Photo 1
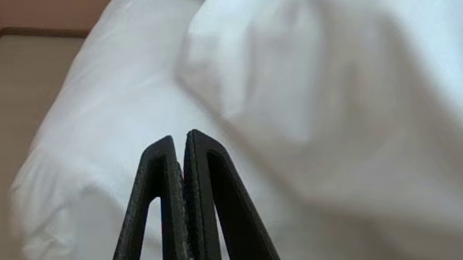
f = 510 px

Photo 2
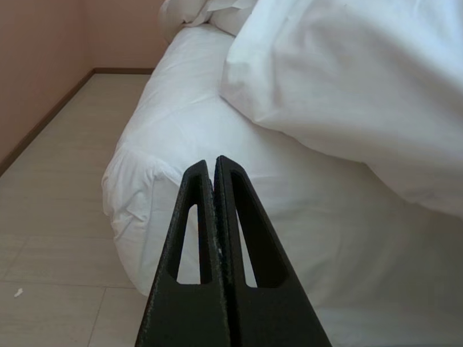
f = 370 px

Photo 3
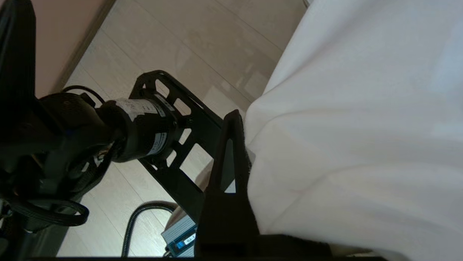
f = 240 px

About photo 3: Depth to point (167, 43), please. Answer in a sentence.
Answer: I'd say 109.2 cm.
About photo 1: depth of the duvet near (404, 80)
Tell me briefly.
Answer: Somewhere near 35.9 cm.
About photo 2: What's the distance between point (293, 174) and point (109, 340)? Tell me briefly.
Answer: Close to 63.9 cm.
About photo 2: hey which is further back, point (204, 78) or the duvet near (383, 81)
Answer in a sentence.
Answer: It's point (204, 78).
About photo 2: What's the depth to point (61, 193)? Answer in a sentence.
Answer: I'd say 131.5 cm.
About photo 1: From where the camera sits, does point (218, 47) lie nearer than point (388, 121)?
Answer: No
